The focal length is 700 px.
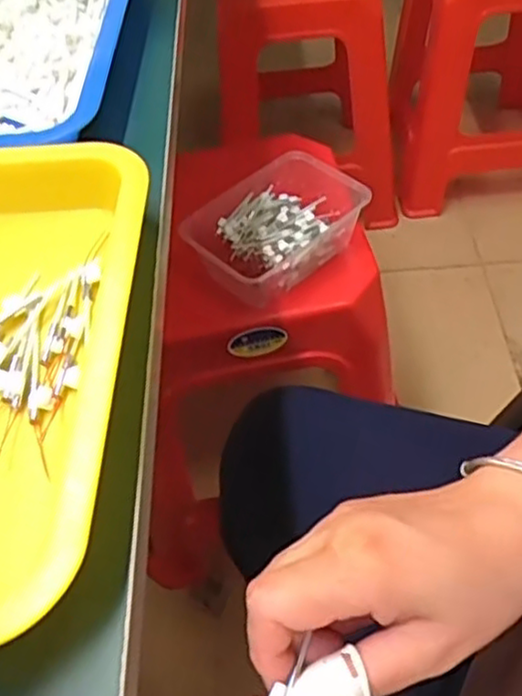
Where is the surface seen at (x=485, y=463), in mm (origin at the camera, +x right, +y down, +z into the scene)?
(103, 53, 321)

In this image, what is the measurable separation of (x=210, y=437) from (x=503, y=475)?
0.514 m

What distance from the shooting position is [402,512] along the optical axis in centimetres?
28.5

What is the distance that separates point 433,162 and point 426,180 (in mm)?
50

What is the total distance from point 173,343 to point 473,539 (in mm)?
447

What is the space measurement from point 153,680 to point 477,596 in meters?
0.722

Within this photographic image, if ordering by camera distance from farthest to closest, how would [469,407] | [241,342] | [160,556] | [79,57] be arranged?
[469,407] → [160,556] → [241,342] → [79,57]

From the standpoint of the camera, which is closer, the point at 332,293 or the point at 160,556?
the point at 332,293

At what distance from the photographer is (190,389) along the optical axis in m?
0.736

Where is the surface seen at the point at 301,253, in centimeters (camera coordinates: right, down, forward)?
(3.9, -9.0, 65.5)

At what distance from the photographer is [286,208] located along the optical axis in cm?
70.2

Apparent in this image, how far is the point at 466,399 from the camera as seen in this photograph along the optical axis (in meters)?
1.228

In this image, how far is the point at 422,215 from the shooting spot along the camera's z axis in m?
1.400

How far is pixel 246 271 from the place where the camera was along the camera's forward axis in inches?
26.29

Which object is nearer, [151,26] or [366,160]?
[151,26]

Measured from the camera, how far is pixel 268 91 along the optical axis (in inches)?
58.78

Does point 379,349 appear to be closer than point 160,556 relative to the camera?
Yes

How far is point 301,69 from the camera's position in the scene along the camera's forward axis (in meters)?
1.466

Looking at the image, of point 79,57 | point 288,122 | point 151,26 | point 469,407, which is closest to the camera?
point 79,57

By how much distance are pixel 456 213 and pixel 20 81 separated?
1.072m

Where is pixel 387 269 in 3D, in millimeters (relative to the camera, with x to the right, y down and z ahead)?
(237, -147, 1291)

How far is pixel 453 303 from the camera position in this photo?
126.7 cm

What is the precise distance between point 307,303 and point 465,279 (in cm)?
69.4
